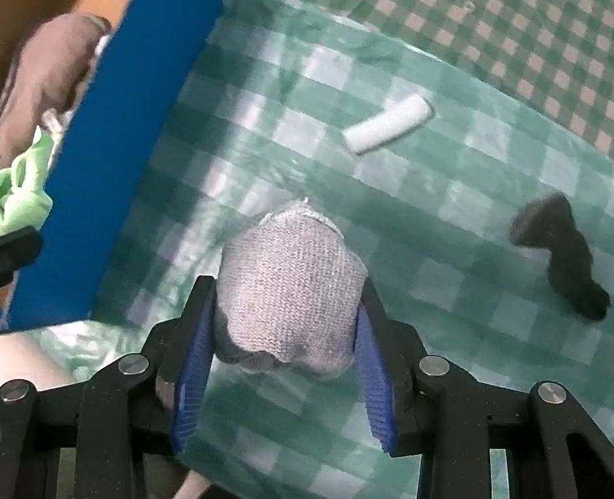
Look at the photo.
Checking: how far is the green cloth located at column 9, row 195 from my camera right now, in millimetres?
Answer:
Close to 143 millimetres.
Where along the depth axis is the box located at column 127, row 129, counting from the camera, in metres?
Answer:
I'd say 0.264 metres.
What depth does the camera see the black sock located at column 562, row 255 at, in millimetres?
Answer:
Looks like 248 millimetres.
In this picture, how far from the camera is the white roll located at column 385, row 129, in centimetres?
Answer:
28.3 centimetres from the camera.
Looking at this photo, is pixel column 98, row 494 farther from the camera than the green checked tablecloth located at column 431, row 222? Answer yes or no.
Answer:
no
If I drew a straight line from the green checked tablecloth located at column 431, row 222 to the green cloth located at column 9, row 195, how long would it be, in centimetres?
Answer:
The distance is about 26.5 centimetres.
